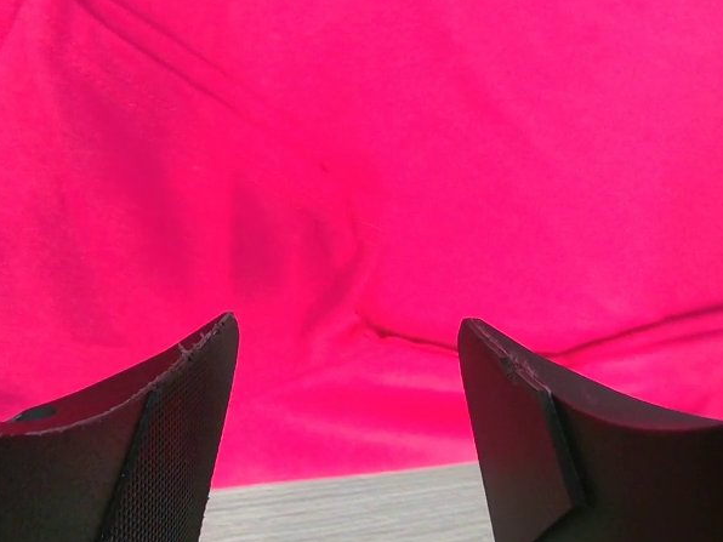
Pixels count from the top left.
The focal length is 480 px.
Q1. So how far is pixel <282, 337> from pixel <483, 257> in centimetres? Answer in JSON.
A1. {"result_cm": 10.9}

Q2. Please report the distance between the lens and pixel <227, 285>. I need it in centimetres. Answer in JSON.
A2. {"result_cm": 20.4}

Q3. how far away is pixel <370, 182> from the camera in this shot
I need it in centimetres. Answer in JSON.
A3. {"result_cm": 21.9}

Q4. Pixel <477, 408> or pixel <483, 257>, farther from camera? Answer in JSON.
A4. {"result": "pixel <483, 257>"}

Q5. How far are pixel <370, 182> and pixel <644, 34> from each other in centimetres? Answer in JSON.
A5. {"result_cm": 17.6}

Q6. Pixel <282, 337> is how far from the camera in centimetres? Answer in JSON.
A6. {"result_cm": 21.4}

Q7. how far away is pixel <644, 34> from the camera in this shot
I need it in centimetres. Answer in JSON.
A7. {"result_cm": 25.3}

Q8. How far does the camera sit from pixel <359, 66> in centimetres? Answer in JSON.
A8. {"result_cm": 20.8}

